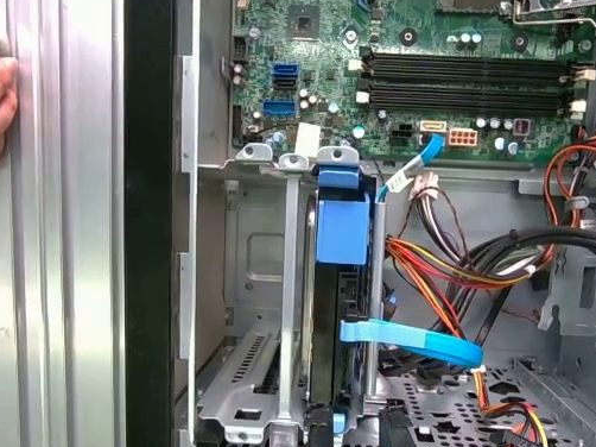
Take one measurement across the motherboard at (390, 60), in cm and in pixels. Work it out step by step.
Physical span ≈ 24.4 cm
Edge pixels: (231, 57), (591, 66)
Span in pixels = √((591 − 231)² + (66 − 57)²) = 360 px
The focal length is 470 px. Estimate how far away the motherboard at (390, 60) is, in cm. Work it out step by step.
Depth = focal length × physical span / span in pixels = 470 × 24.4 / 360 = 31.9 cm
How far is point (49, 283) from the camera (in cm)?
37.2
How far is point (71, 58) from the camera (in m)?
0.351
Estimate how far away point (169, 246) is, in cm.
18.7
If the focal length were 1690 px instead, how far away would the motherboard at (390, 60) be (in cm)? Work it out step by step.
Depth = focal length × physical span / span in pixels = 1690 × 24.4 / 360 = 114.5 cm
